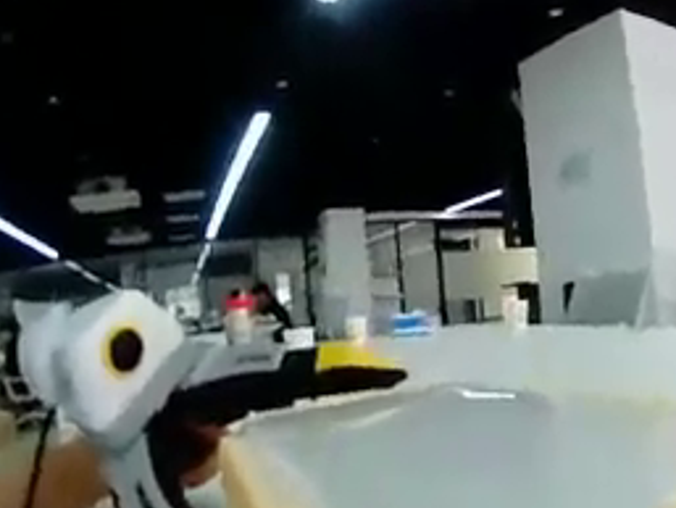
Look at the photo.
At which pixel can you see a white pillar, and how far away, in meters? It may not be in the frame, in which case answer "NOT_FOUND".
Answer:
(629, 169), 2.75 metres
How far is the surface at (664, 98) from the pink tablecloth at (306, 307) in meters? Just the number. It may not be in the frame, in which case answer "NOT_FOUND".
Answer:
NOT_FOUND
